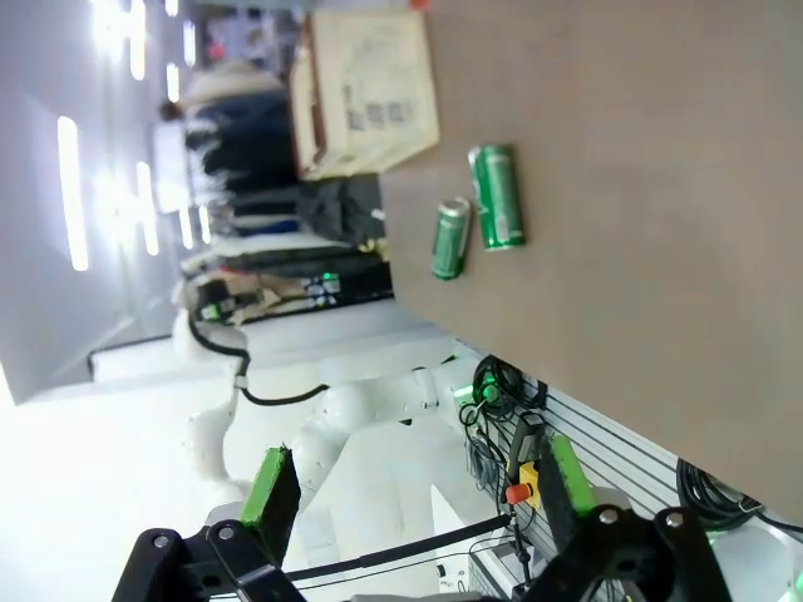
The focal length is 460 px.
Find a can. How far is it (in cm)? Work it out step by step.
Pixel: (492, 163)
Endpoints: (489, 144), (504, 248)
Size in the image = √((504 − 489)² + (248 − 144)²) = 105 px
Real size ≈ 12.9 cm
Depth = focal length × real size / size in the image = 460 × 12.9 / 105 = 56.5 cm
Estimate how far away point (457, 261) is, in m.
0.719
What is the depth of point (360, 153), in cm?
74.2
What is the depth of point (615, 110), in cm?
36.3
